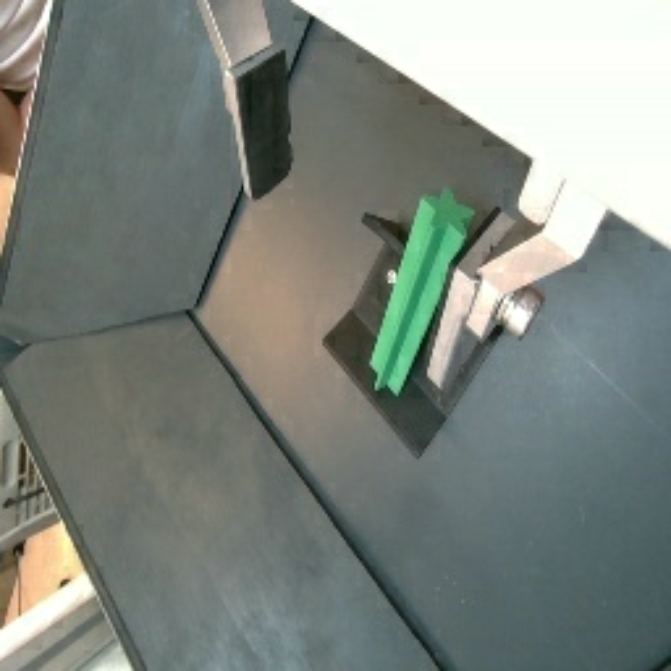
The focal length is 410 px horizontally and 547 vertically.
[request] Let me know whether pixel (585,564) is farther from the camera than 49 cm. Answer yes or no.
[reply] no
[request] Out of pixel (53,564) and pixel (543,619), which one is the farther away?
[reply] pixel (53,564)
[request] Along the viewing direction, how far away is pixel (331,176)?
[reply] 41.4 cm
[request] How far is pixel (344,609) from me, looking through this camera?
[reply] 40.3 cm
